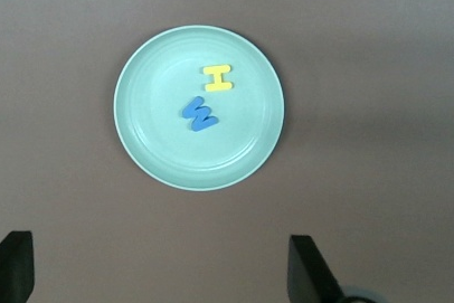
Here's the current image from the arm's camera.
For alignment with the mint green plate at pixel x=161, y=77, the direction of travel is left.
Along where the gripper points, the separation between its tips and the mint green plate at pixel x=161, y=77 is 36.4 cm.
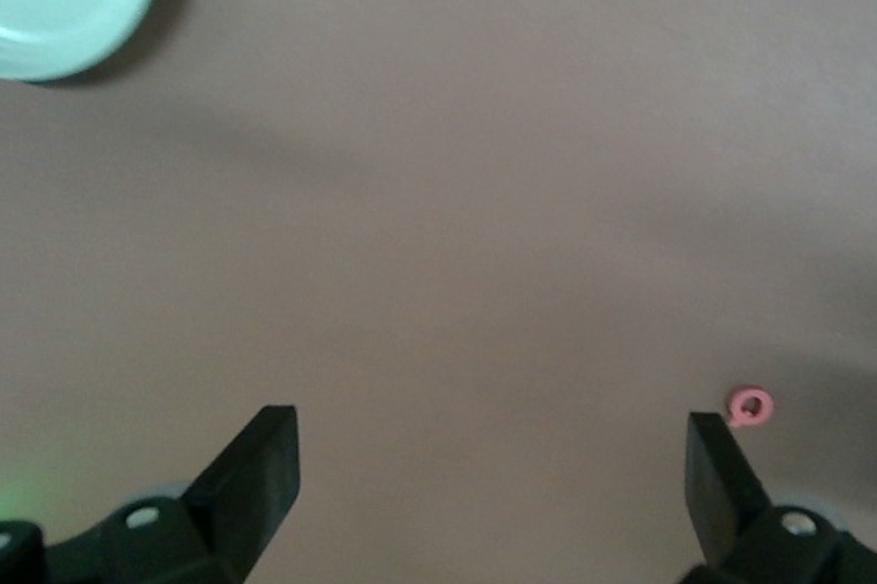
For alignment with the mint green plate at pixel x=62, y=16, the direction of travel is left.
Along where the gripper points, the separation between its tips and the mint green plate at pixel x=62, y=16 is 28.1 cm.
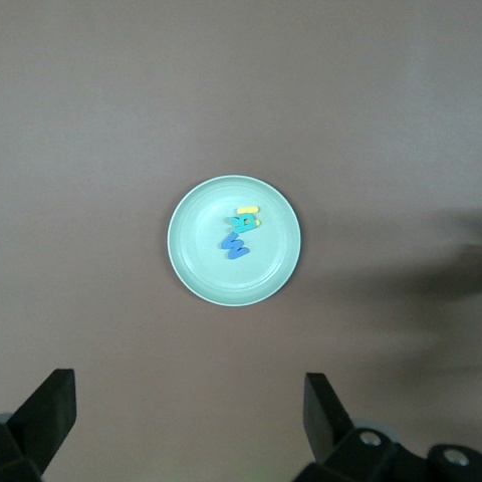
For alignment with the mint green plate at pixel x=226, y=281, the direction of travel is right.
Along where the gripper points, the separation between its tips and the mint green plate at pixel x=226, y=281 is 44.8 cm.
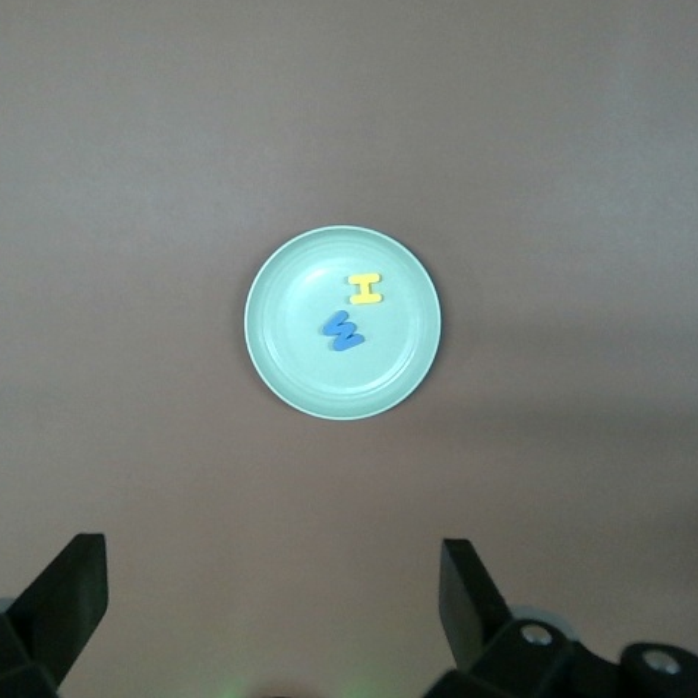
For alignment with the mint green plate at pixel x=332, y=376, the direction of travel is right.
Along where the gripper points, the separation between its tips and the mint green plate at pixel x=332, y=376 is 44.3 cm.
